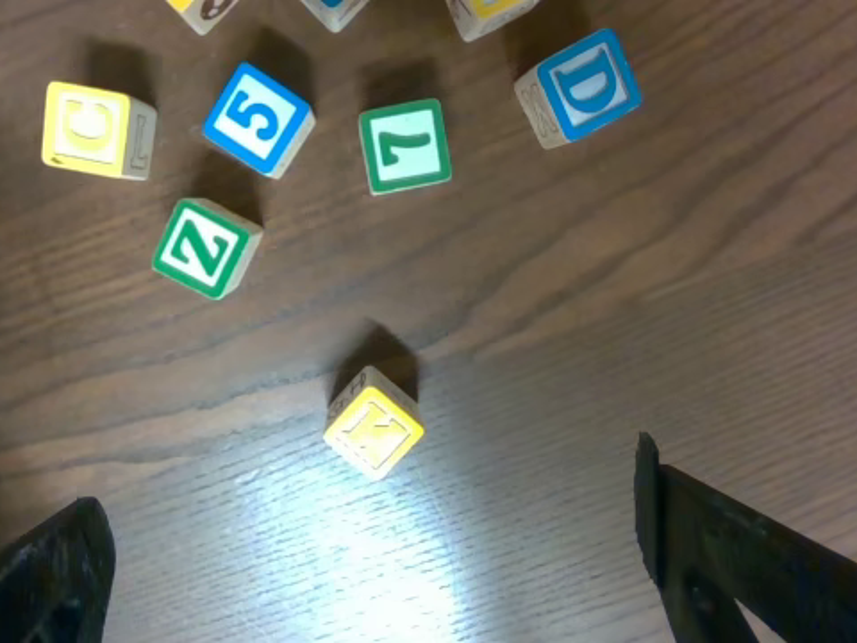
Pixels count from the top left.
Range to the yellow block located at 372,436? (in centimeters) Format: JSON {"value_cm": 23.4}
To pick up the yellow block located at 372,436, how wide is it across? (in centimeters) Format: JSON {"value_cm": 3.0}
